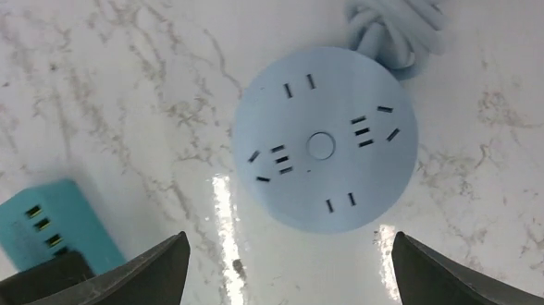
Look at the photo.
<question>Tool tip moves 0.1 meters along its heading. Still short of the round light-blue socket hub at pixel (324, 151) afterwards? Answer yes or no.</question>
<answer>No.</answer>
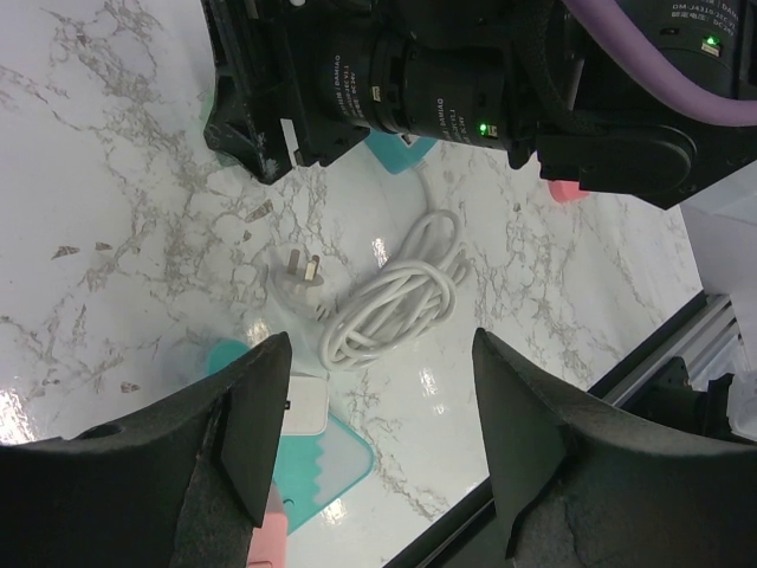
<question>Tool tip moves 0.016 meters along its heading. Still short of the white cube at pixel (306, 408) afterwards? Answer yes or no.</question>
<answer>Yes.</answer>
